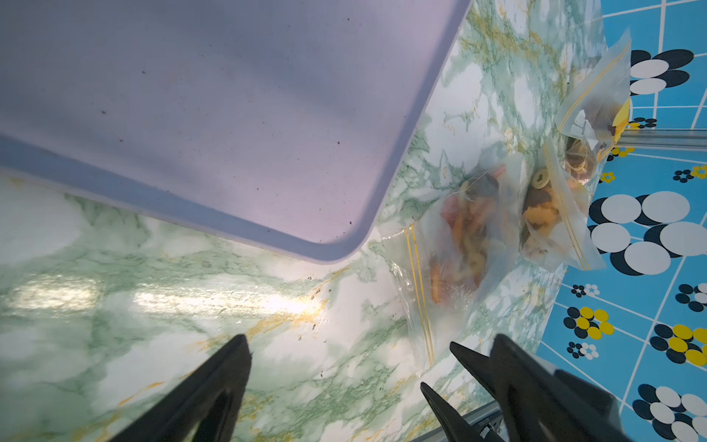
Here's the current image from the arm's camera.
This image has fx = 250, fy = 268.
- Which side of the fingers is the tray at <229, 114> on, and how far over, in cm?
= 7 left
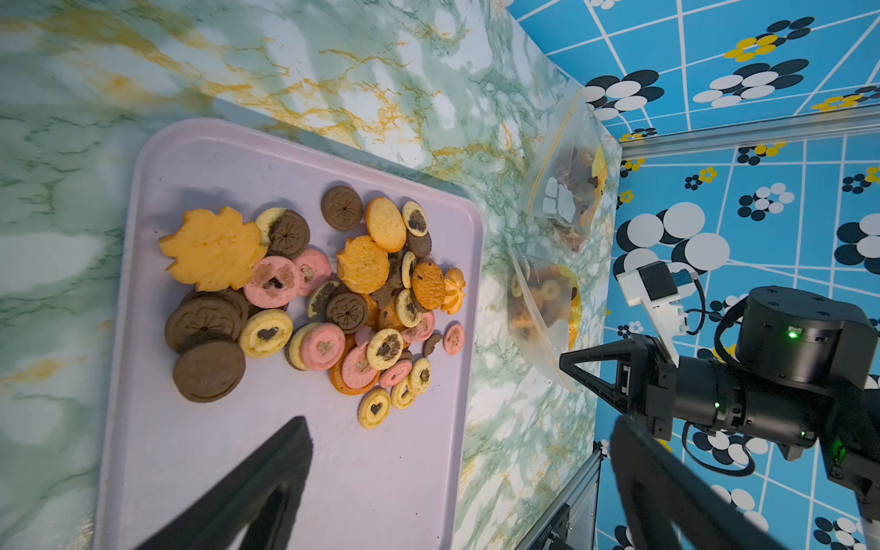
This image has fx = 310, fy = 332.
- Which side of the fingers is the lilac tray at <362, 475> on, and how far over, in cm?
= 8 left
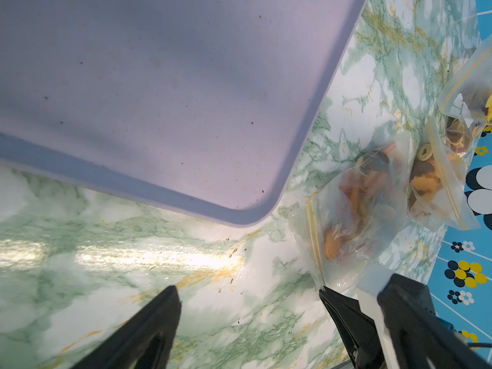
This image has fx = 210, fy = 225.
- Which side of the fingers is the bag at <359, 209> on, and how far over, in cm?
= 11 right
